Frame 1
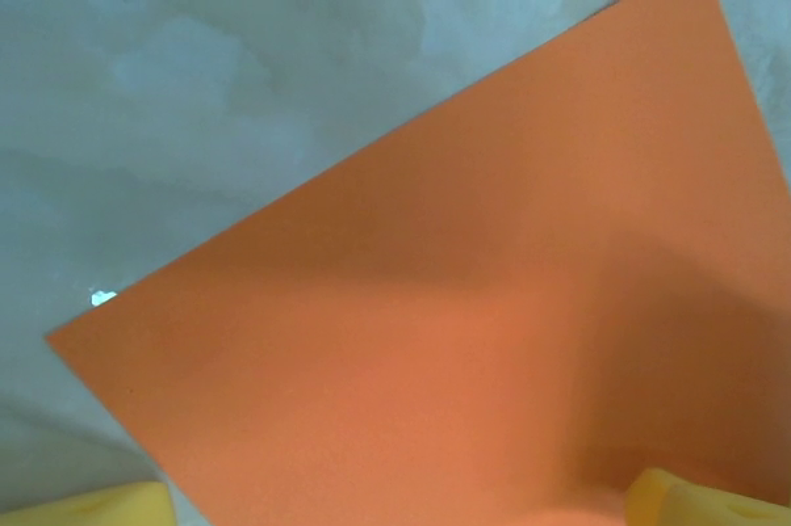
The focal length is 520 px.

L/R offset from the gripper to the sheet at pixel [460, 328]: right 1.1 cm
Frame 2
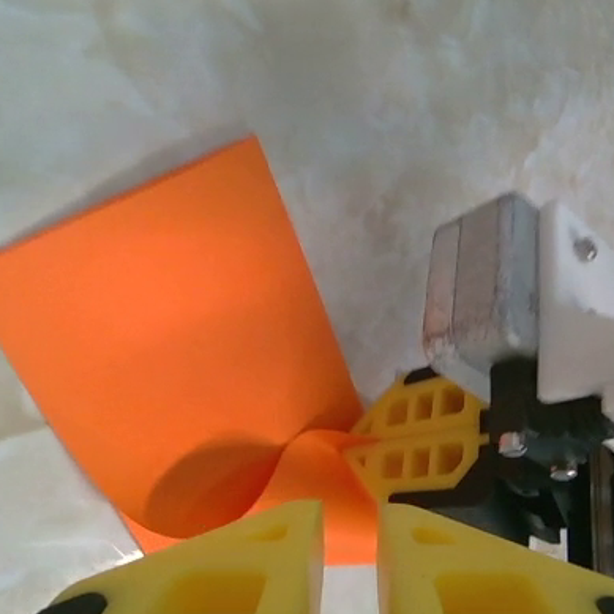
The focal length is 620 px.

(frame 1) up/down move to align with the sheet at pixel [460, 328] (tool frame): up 1.5 cm
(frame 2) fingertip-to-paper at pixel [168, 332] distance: 10.5 cm
